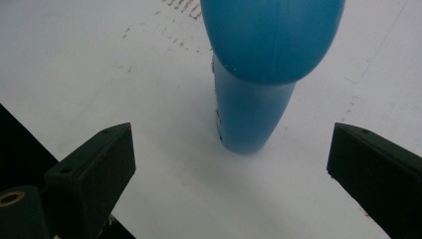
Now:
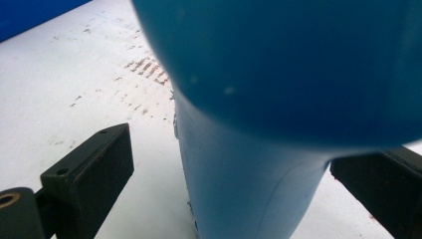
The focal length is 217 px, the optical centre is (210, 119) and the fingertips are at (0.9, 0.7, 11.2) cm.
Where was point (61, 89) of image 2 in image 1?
[113, 22]
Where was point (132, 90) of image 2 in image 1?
[170, 24]
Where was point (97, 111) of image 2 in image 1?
[144, 42]
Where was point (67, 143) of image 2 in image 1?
[126, 68]
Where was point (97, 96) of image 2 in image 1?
[142, 28]
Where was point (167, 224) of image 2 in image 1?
[201, 124]
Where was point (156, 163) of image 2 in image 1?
[192, 86]
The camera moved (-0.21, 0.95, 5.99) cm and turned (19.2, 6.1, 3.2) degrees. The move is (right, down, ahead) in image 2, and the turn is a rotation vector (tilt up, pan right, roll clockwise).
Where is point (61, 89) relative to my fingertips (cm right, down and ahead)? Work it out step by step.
In image 1: (113, 22)
Lens distortion: small
Corrected for the turn = (113, 22) rotated by (-19.2, -6.1, -3.2) degrees = (90, 103)
Parallax in x = 90 - 61 = 29 px
Pixels from centre = 90 - 210 = -120 px
Depth = (focal length * move right - pixels from centre * move ahead) / parallax = (217 * (-0.21) - (-120) * 5.99) / 29 = (-45.57 - (-718.8)) / 29 = 673.23 / 29 = 23.2 cm
Right of the camera ~ -16.1 cm
Down from the camera ~ -3.2 cm
Offset = (right, down, depth) - fingertips = (-16.1, -3.2, 23.2) - (0.9, 0.7, 11.2) = (-17.0, -3.9, 12.0) cm
If I closed now, would that point be between the fingertips? no
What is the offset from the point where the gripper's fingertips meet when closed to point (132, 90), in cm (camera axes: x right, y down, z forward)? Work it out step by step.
In image 1: (170, 24)
Lens distortion: small
Corrected for the turn = (170, 24) rotated by (-19.2, -6.1, -3.2) degrees = (147, 104)
Parallax in x = 147 - 132 = 15 px
Pixels from centre = 147 - 210 = -63 px
Depth = (focal length * move right - pixels from centre * move ahead) / parallax = (217 * (-0.21) - (-63) * 5.99) / 15 = (-45.57 - (-377.37)) / 15 = 331.8 / 15 = 22.1 cm
Right of the camera = (x - centre x) * depth / focal length = (132 - 210) * 22.1 / 217 = -7.9 cm
Down from the camera = (y - centre y) * depth / focal length = (90 - 119) * 22.1 / 217 = -3.0 cm
Offset = (right, down, depth) - fingertips = (-7.9, -3.0, 22.1) - (0.9, 0.7, 11.2) = (-8.8, -3.7, 10.9) cm
If I closed now, would that point be between the fingertips? no
